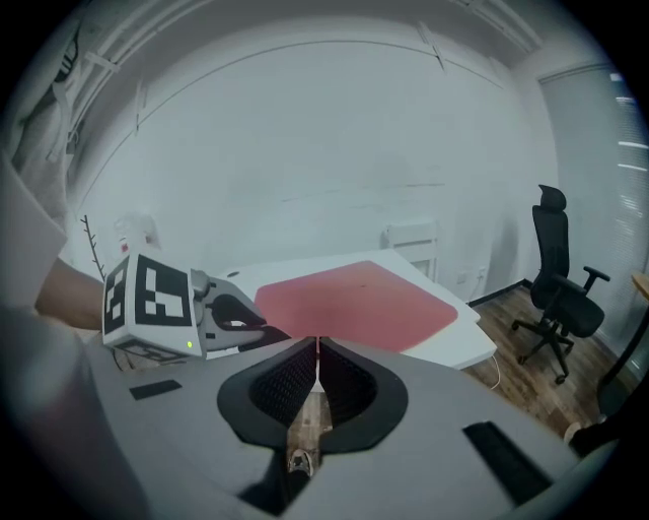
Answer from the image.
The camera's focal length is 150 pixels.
Q1. Distance, the point at (422, 195) to the point at (405, 137)? Use centimeters.
A1. 34.8 centimeters

Q2. how far between the point at (456, 285) and the point at (234, 140)
Use centimeters.
A2. 180.8 centimeters

Q3. the camera and the point at (442, 275) more than 51 centimeters apart?
A3. Yes

Q4. which one is more distant the point at (419, 131) or the point at (452, 309)
A4. The point at (419, 131)

Q5. From the camera, how far is the point at (456, 285)? Use centimeters.
A5. 97.9 centimeters

Q6. Please tell me the depth of the point at (422, 195) as seen from the camera. Use centimeters.
A6. 77.3 centimeters

Q7. Checking: how far is the point at (442, 275) from the point at (419, 131)? Use centimeters.
A7. 95.9 centimeters

Q8. Quick one: depth of the point at (405, 137)? Use centimeters.
A8. 66.5 centimeters

